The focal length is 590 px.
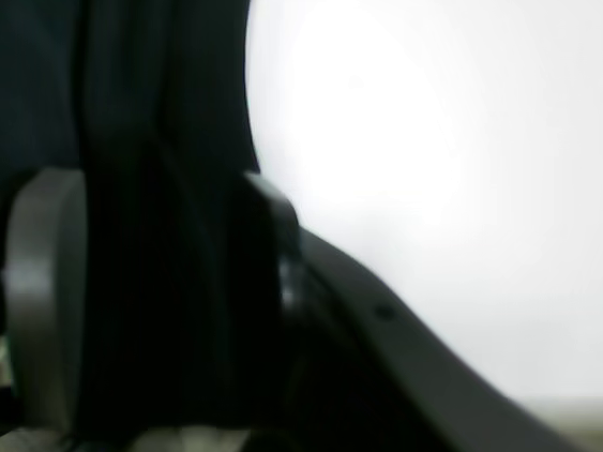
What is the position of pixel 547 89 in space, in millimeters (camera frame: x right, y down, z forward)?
(66, -38, 191)

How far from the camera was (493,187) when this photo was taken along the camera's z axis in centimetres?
19.2

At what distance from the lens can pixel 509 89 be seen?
0.190 m

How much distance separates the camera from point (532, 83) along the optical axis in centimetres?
19.1

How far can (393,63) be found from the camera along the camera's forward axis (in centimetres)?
18.8

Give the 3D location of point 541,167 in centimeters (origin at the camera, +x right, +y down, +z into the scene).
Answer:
(6.6, -1.6, 19.2)

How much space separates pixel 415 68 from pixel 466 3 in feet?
0.070

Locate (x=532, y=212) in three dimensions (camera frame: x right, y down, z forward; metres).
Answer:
(0.064, -0.003, 0.193)

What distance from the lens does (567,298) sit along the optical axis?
195mm

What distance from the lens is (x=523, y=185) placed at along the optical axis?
0.631 feet

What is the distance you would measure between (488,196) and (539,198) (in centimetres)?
1.4

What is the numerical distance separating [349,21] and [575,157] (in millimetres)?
75

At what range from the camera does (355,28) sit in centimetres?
18.6

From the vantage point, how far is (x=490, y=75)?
190 mm

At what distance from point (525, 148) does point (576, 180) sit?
0.017m

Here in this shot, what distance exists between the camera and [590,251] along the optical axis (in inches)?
7.67
